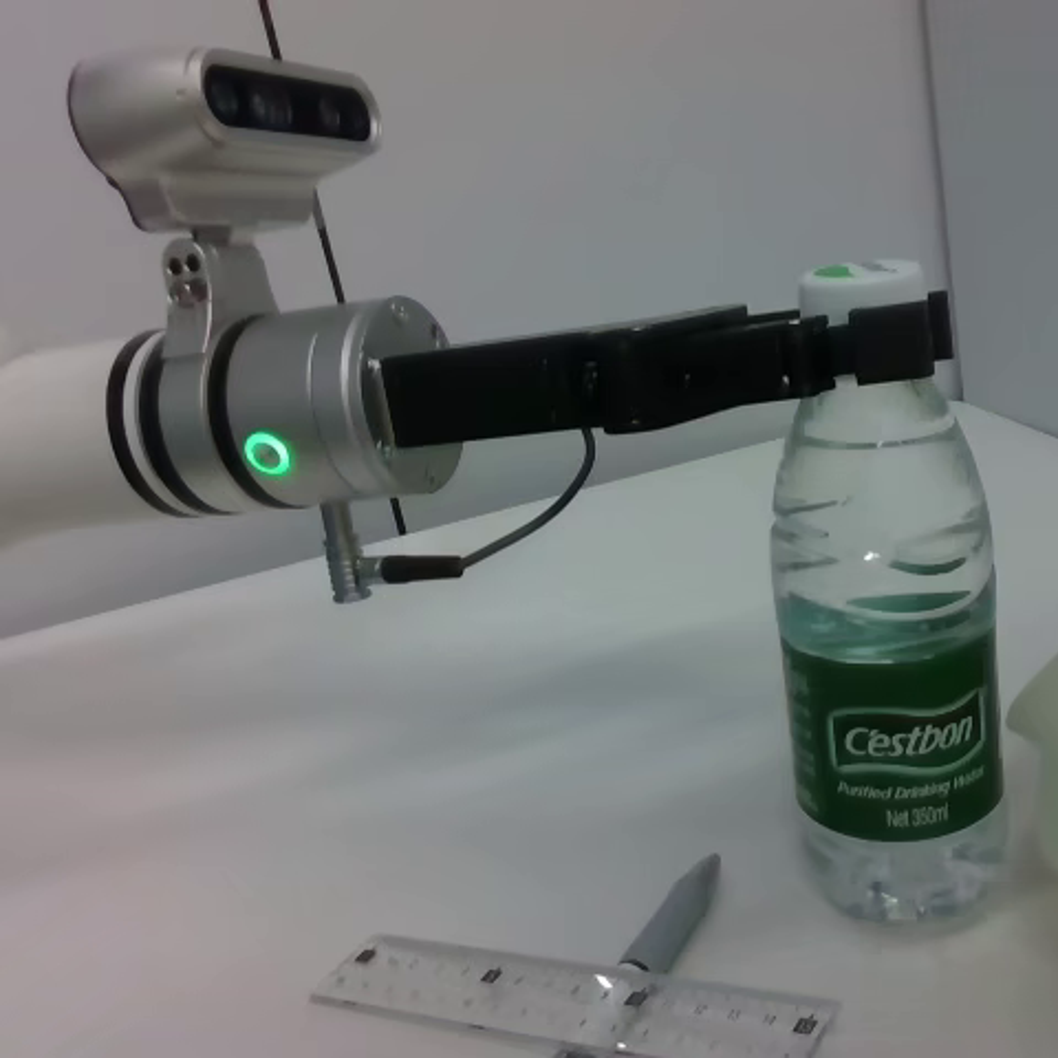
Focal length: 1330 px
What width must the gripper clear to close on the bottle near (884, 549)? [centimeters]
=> approximately 5.5 cm
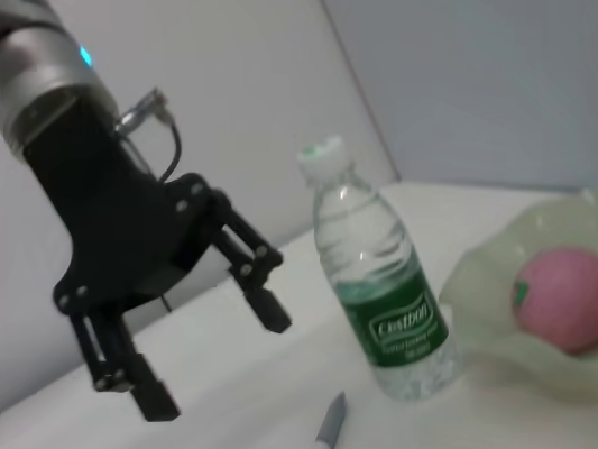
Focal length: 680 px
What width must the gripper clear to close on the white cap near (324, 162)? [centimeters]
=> approximately 3.0 cm
